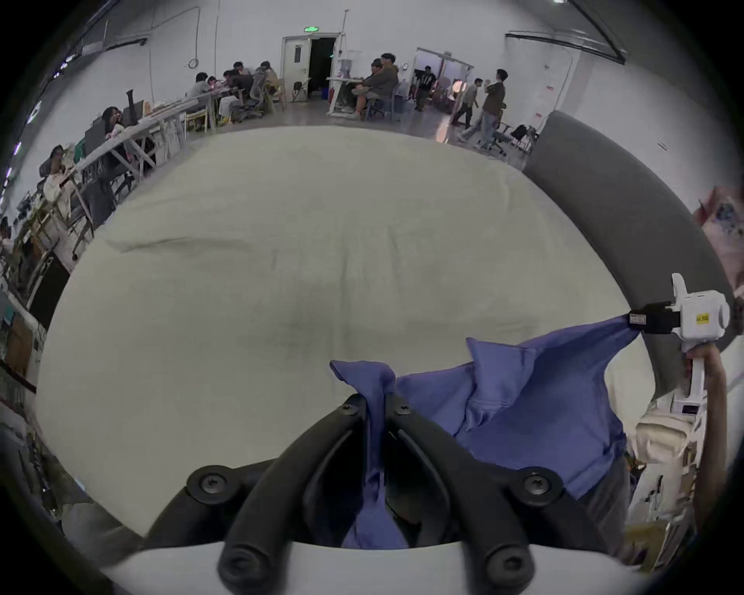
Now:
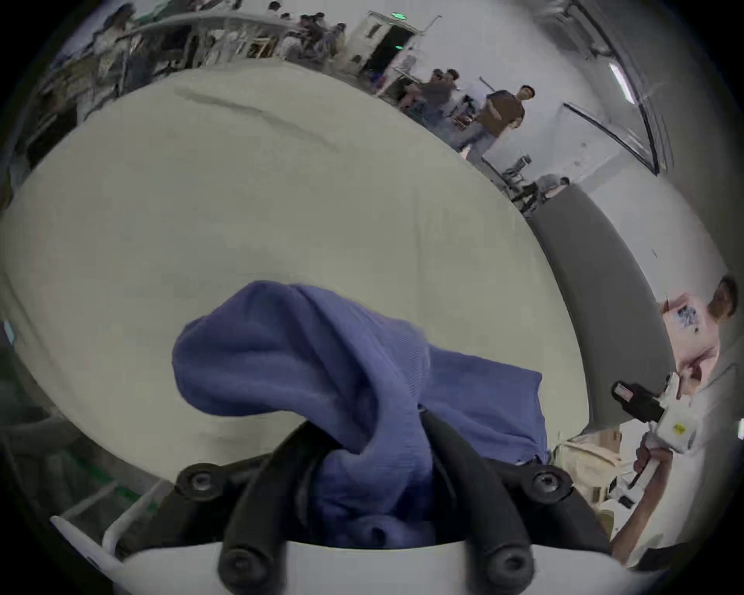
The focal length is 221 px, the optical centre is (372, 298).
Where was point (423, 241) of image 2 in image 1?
[365, 315]
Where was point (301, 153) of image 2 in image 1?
[212, 272]
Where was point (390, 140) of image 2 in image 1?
[322, 176]
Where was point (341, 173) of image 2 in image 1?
[254, 275]
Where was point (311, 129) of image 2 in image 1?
[224, 226]
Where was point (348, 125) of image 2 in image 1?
[268, 190]
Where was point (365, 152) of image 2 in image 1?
[286, 218]
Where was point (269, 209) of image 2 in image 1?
[192, 368]
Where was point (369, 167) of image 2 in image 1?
[288, 241]
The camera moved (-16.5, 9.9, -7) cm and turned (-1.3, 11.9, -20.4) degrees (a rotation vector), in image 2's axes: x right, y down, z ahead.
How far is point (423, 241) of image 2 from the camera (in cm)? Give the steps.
Same point in image 1: (365, 315)
Lens distortion: small
Corrected for the turn = (365, 315) rotated by (1.3, -11.9, 20.4) degrees = (314, 299)
Shift in x = 314 - 423 = -109 px
Pixels from centre = 314 - 372 = -58 px
Depth = (focal length * move right - pixels from centre * move ahead) / shift = (221 * (-16.5) - (-58) * (-7)) / (-109) = (-3646.5 - 406) / (-109) = -4052.5 / (-109) = 37.2 cm
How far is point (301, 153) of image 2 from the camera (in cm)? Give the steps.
Same point in image 1: (212, 272)
Lens distortion: too large to triangulate
Depth by eye: about 31.2 cm
